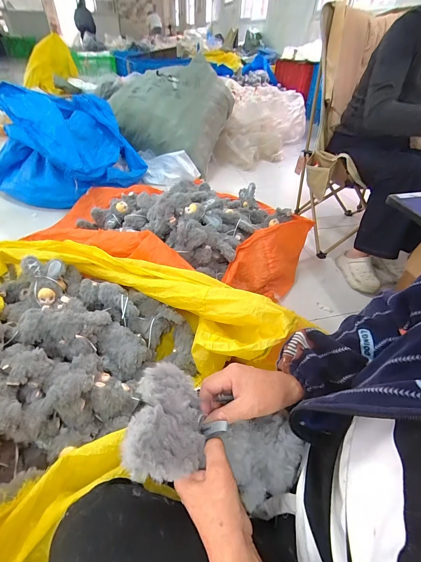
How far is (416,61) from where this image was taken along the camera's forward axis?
2.650ft

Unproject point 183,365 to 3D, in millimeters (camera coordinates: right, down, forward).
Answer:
(-79, 252, 766)

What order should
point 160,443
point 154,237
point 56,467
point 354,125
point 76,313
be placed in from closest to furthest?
point 160,443, point 56,467, point 76,313, point 154,237, point 354,125

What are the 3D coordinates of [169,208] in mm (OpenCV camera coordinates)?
(-156, -273, 1015)

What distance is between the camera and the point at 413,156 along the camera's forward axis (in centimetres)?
95.8

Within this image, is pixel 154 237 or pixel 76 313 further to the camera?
pixel 154 237

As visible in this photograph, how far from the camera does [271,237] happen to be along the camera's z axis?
107.1cm

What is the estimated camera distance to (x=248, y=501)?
0.938 feet

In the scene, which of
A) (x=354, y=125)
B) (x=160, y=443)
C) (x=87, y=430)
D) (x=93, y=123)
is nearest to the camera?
(x=160, y=443)

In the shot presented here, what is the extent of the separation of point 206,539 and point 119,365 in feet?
1.90

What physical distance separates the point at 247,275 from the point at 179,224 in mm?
323

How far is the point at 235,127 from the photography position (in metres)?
2.21

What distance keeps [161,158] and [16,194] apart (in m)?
0.90

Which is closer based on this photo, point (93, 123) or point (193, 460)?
point (193, 460)

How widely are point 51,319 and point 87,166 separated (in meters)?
1.16

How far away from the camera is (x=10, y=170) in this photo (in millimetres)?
1542

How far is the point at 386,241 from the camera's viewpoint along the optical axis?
1.03 meters

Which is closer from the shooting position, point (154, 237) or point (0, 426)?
point (0, 426)

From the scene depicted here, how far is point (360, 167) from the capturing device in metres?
1.02

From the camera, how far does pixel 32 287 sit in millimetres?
831

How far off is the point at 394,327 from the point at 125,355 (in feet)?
2.12

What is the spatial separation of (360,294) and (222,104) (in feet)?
5.57

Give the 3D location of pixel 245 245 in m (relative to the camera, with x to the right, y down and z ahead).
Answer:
(0.137, -0.138, 1.059)
